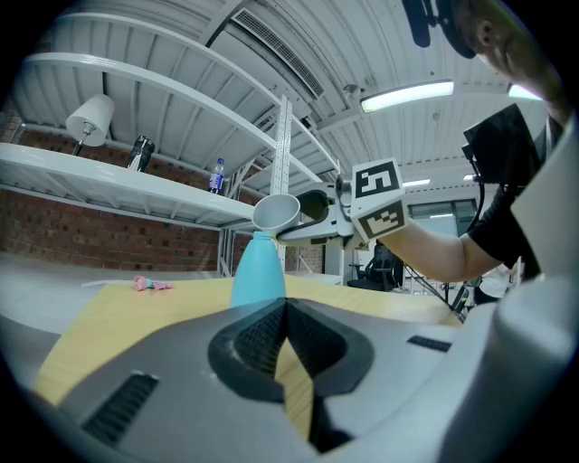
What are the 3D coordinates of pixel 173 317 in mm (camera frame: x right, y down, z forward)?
(-175, 131, 149)

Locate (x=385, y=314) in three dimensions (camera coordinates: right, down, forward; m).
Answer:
(0.182, 0.156, 0.202)

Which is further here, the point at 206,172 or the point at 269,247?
the point at 206,172

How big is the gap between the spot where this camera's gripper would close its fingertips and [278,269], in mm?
67

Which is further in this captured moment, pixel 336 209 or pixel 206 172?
pixel 206 172

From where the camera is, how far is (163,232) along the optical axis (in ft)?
2.37

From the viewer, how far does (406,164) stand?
2423mm

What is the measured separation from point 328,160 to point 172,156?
141.4cm

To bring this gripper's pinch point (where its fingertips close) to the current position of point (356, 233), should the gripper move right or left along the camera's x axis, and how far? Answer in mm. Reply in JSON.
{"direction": "right", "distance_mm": 80}

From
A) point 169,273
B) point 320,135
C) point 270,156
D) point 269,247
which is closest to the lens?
point 269,247

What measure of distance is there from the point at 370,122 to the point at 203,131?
94.84 inches

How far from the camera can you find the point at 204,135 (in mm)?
587

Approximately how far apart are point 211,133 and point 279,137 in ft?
1.25

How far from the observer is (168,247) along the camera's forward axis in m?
0.75

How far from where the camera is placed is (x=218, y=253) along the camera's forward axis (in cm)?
95.8

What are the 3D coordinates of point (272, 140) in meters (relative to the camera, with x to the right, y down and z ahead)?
(-0.090, -0.498, 0.665)

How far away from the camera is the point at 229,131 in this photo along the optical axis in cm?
57.7

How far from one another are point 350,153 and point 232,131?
269.3 centimetres

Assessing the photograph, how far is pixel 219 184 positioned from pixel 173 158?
592 mm

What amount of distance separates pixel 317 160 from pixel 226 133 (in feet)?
3.38

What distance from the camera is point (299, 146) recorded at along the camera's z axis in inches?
46.82

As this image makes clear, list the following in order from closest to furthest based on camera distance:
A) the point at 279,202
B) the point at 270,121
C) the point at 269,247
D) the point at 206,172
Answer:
the point at 269,247 → the point at 279,202 → the point at 206,172 → the point at 270,121

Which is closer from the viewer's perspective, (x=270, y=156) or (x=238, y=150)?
(x=238, y=150)

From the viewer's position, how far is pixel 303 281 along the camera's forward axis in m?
0.49

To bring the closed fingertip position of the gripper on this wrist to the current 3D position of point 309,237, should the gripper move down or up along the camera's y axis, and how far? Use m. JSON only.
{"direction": "up", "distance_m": 0.045}

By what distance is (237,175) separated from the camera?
1.08m

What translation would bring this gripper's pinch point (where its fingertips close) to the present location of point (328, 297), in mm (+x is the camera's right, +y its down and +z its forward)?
(94, 116, 214)
